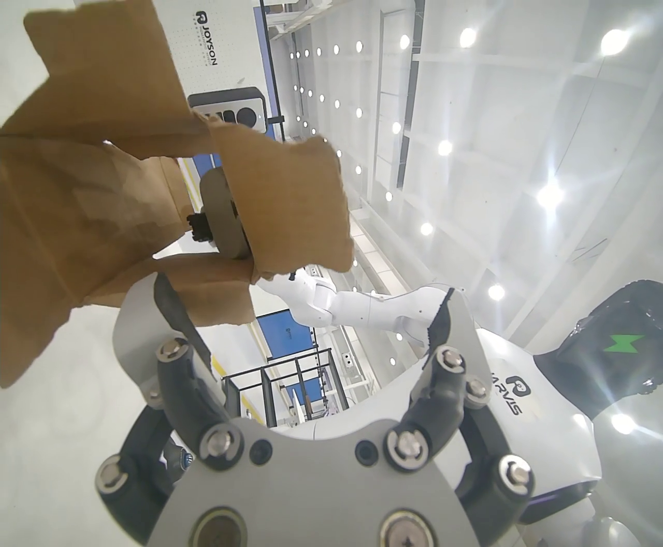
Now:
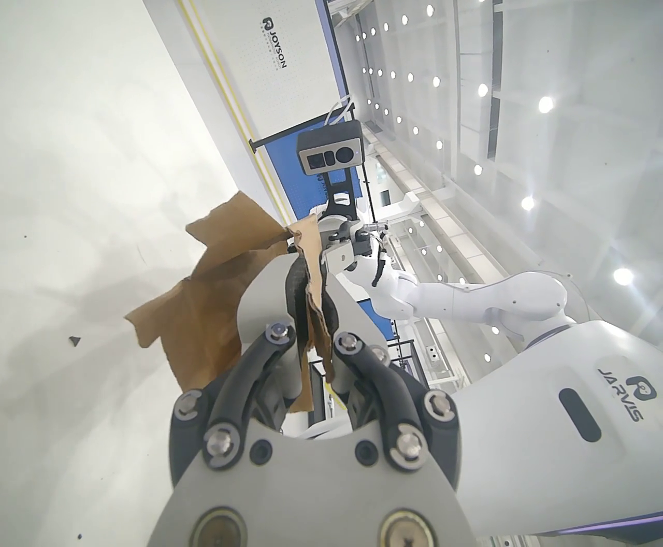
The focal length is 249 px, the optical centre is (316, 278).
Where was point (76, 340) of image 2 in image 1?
out of view
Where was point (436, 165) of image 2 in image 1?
[355, 188]
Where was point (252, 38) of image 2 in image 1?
[182, 28]
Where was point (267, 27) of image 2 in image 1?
[200, 20]
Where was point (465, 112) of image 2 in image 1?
[381, 145]
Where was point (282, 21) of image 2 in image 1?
[217, 18]
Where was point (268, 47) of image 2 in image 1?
[199, 41]
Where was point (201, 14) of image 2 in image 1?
out of view
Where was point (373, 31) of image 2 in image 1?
[306, 52]
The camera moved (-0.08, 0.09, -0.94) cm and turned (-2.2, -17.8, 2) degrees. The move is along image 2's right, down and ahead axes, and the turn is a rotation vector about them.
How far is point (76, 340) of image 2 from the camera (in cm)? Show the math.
Same point in image 1: out of view, so can't triangulate
Depth ≈ 16.9 cm
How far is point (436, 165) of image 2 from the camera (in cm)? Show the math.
Same point in image 1: (355, 188)
Lens distortion: small
Corrected for the turn = (355, 188) rotated by (2.2, 17.8, -2) degrees = (439, 164)
Parallax in x = 439 − 436 = 3 px, too small to triangulate
Depth ≈ 615.8 cm
